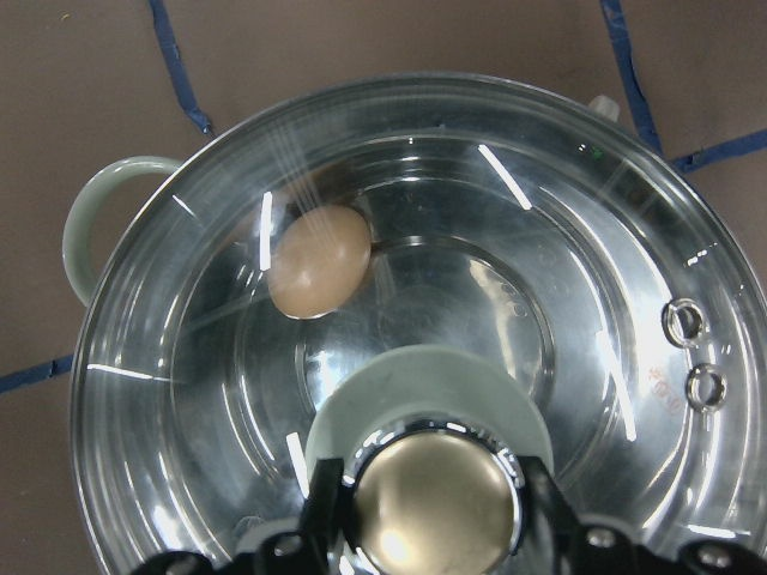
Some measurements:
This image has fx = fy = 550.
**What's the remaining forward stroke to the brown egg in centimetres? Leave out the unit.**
9.8

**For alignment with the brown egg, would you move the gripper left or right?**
left

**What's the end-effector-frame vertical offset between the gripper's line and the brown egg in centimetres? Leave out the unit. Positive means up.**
6.3

